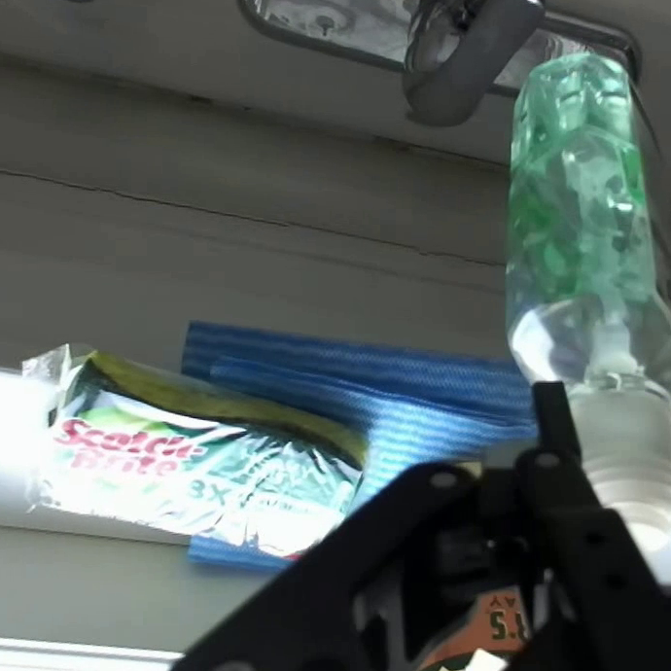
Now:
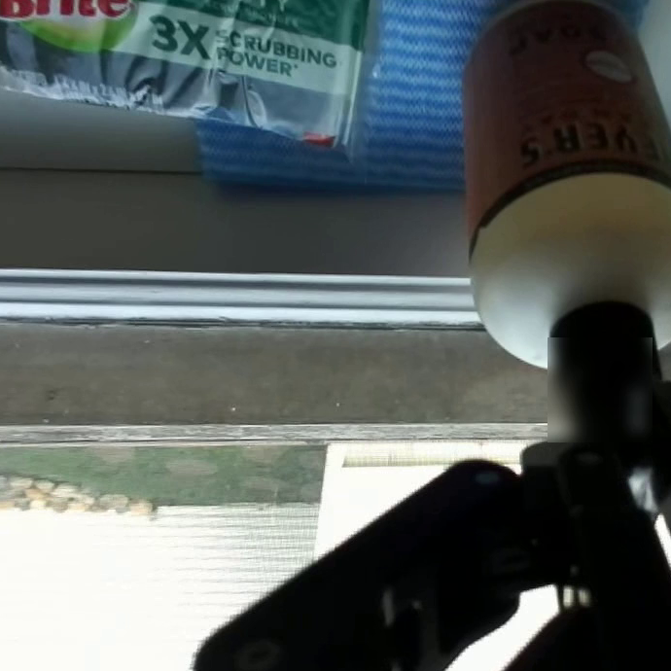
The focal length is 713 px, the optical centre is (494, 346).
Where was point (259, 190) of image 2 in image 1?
[229, 568]
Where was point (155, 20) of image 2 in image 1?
[193, 481]
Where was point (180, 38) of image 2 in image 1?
[207, 492]
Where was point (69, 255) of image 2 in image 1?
[53, 624]
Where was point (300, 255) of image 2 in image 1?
hidden
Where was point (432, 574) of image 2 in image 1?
on the gripper
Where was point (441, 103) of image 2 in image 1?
hidden
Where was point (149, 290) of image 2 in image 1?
[118, 663]
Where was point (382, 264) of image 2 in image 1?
hidden
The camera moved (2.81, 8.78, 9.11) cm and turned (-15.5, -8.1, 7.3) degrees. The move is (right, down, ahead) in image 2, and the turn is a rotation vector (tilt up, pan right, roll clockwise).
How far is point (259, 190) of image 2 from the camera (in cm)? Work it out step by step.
In image 1: (229, 568)
Lens distortion: small
Without the rotation = (229, 568) rotated by (15.5, 8.1, -7.3) degrees = (364, 387)
Shift in y = 387 - 190 = 197 px
Pixels from centre = 387 - 346 = 41 px
Depth = (focal length * move down - pixels from centre * move ahead) / shift = (713 * 8.78 - 41 * 9.11) / 197 = (6260.14 - 373.51) / 197 = 5886.63 / 197 = 29.9 cm
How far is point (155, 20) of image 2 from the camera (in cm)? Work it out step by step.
In image 1: (193, 481)
Lens distortion: small
Without the rotation = (193, 481) rotated by (15.5, 8.1, -7.3) degrees = (317, 313)
Shift in y = 313 - 20 = 293 px
Pixels from centre = 313 - 346 = -33 px
Depth = (focal length * move down - pixels from centre * move ahead) / shift = (713 * 8.78 - (-33) * 9.11) / 293 = (6260.14 - (-300.63)) / 293 = 6560.77 / 293 = 22.4 cm
